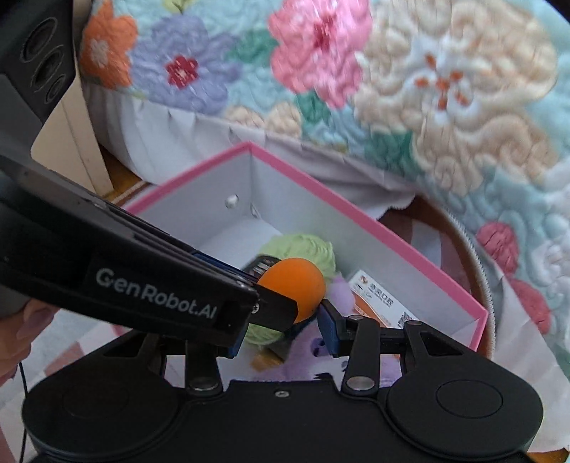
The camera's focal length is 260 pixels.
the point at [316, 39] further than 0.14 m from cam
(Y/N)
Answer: Y.
